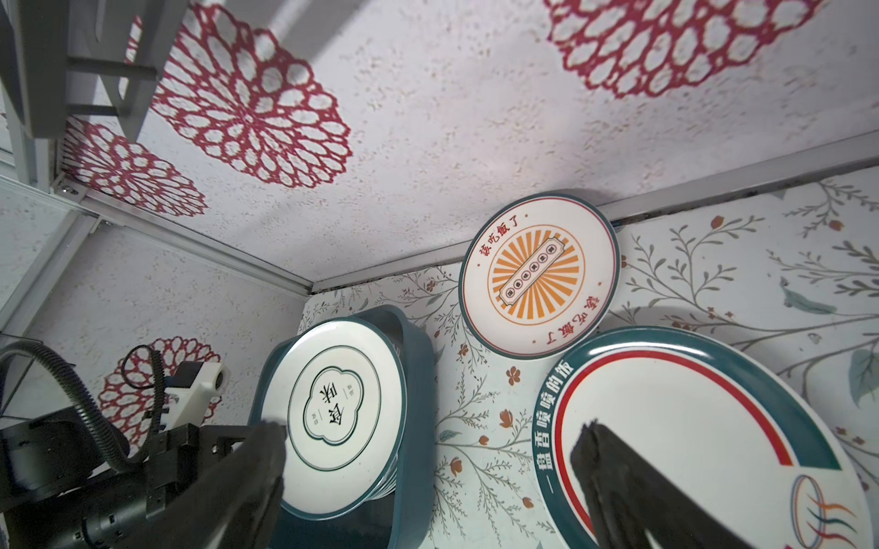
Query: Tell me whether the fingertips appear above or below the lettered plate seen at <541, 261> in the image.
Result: In the image, the fingertips are below the lettered plate seen at <541, 261>.
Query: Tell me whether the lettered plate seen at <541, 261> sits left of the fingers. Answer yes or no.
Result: no
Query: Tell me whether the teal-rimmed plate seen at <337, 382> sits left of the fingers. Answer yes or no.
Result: yes
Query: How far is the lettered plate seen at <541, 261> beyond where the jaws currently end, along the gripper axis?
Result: Roughly 0.245m ahead of the tips.
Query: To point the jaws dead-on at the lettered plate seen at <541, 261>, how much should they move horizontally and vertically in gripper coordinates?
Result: You'd move 0.120m to the right and 0.061m down.
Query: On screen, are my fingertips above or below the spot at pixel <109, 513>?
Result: In the frame, the fingertips are above the spot at pixel <109, 513>.
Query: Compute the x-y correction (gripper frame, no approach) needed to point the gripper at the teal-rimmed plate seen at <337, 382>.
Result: You'd move 0.120m to the left and 0.204m down.
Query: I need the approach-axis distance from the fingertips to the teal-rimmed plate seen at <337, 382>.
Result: The teal-rimmed plate seen at <337, 382>: 0.221m.
